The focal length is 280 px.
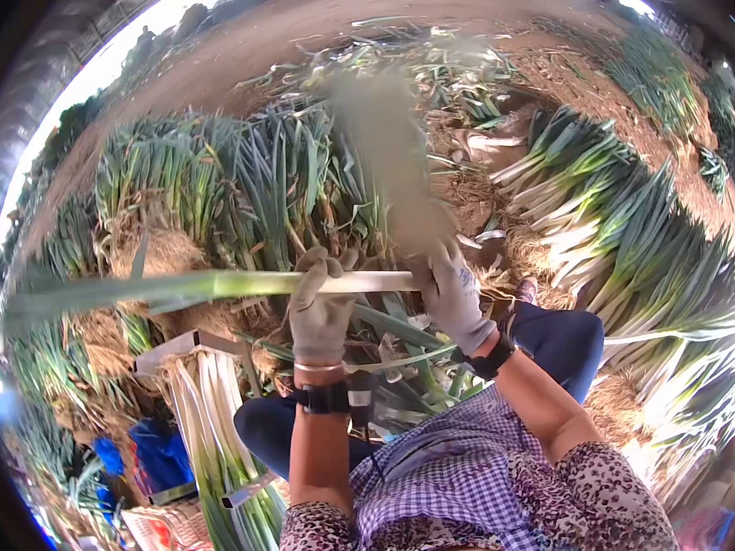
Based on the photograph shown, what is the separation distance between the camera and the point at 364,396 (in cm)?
30.9

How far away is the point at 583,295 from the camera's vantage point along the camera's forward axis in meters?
0.79

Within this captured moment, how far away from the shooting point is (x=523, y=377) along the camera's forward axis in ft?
0.95

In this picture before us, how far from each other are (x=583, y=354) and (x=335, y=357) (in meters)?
0.44

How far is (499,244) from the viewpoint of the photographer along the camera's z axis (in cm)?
92.8

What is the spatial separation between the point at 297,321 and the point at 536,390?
299mm

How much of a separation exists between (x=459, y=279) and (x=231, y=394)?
2.034 feet

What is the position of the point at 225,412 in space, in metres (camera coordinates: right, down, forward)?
(-0.361, 0.333, 0.579)

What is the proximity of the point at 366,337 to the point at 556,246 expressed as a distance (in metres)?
0.73

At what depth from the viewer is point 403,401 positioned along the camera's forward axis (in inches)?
24.77

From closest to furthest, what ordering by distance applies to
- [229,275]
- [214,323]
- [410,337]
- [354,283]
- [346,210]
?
[229,275] → [354,283] → [410,337] → [214,323] → [346,210]

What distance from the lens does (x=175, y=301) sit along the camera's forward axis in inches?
13.71

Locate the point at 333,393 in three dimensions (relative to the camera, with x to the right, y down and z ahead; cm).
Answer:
(-4.3, 14.1, 31.7)

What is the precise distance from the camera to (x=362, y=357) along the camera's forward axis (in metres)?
0.71

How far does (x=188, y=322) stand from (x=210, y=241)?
299 mm

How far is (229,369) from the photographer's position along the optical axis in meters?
0.65

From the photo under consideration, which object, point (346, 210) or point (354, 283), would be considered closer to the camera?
point (354, 283)

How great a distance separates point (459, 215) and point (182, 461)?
1.39 m

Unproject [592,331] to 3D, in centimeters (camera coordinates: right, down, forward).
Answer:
(41.9, 10.5, 39.8)

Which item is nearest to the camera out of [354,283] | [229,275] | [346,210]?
[229,275]

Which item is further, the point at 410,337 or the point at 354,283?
the point at 410,337

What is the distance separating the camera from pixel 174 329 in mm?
766
